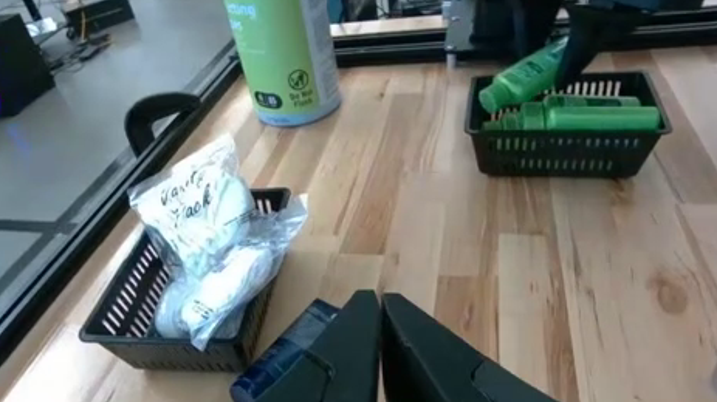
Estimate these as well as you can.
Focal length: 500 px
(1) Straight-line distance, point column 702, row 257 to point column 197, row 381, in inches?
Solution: My estimate is 14.5 inches.
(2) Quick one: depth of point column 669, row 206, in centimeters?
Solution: The camera is 41.4 centimeters from point column 669, row 206.
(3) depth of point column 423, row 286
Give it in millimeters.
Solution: Looks like 379 millimeters.
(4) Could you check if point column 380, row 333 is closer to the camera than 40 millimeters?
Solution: nope
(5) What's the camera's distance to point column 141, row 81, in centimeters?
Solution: It's 339.8 centimeters away.
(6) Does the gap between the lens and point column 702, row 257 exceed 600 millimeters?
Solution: nope
